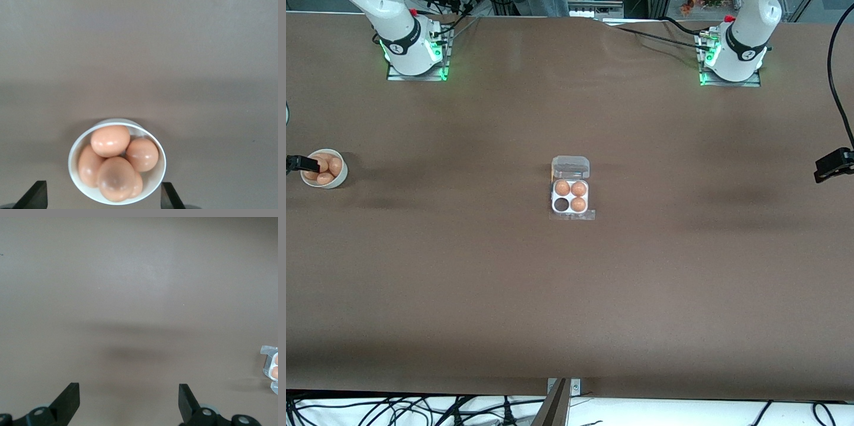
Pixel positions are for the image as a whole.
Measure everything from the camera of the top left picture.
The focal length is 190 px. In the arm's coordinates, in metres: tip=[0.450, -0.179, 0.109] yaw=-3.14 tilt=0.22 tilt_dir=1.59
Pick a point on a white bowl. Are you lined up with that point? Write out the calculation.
White bowl: pixel (150, 181)
Going straight down, the gripper lands at: (108, 148)
Error right in the picture ≈ 0.054 m
Error up in the picture ≈ -0.054 m
Picture right, in the arm's axes = (cos(yaw), sin(yaw)) = (cos(-3.14), sin(-3.14)) = (-1.000, -0.002)
Picture up, in the arm's axes = (-sin(yaw), cos(yaw)) = (0.002, -1.000)
Move = error right × picture right + error up × picture up = 0.054 × (-1.000, -0.002) + (-0.054) × (0.002, -1.000) = (-0.054, 0.054) m
Goal = tip + move = (0.450, -0.179) + (-0.054, 0.054) = (0.396, -0.125) m
Distance to move = √((-0.054)² + 0.054²) = 0.076 m
Lined up (within 0.02 m)? 0.076 ≥ 0.02, so no
